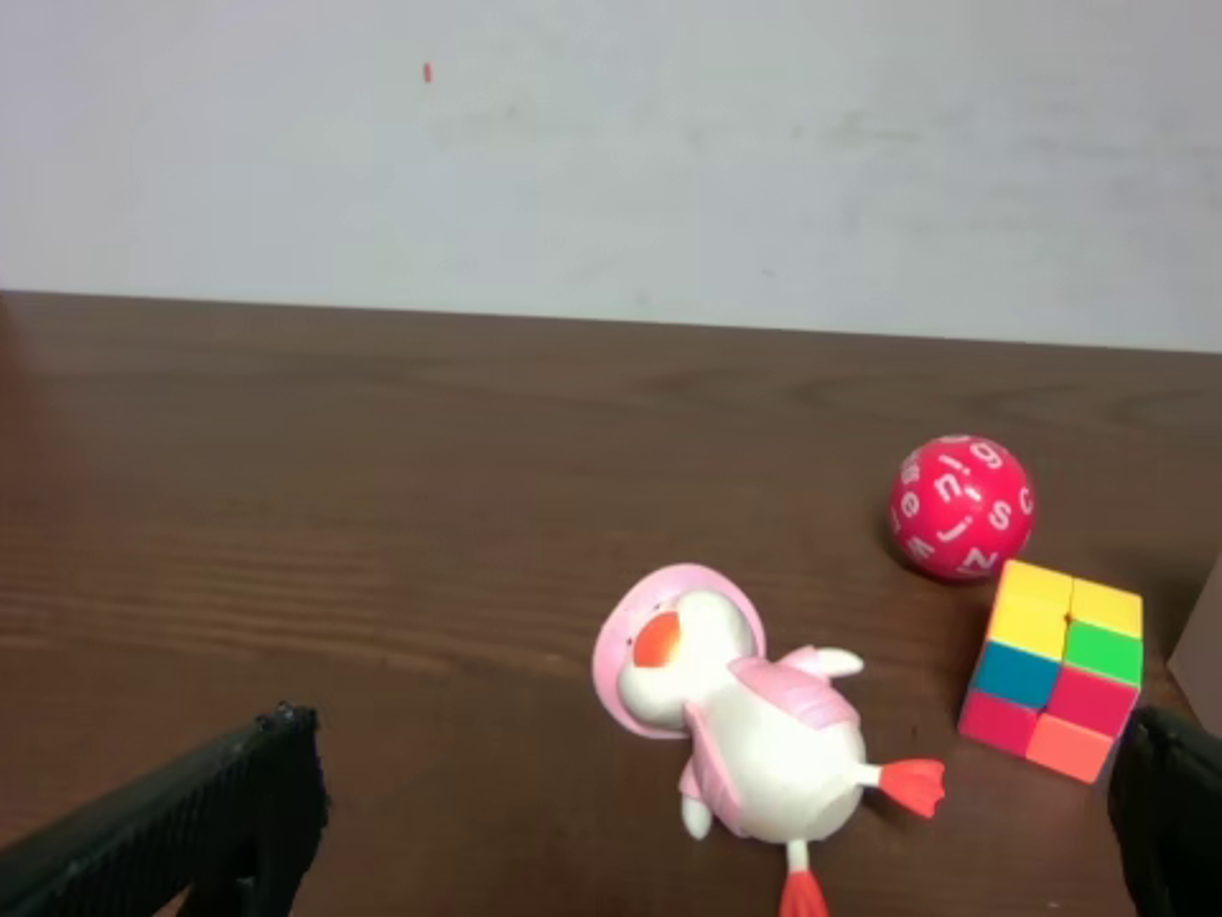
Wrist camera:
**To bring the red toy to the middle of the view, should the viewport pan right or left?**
Right.

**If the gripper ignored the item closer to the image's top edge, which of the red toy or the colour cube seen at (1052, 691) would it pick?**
The colour cube.

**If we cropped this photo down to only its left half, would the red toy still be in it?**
No.

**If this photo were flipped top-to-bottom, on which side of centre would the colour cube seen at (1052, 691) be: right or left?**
Right.

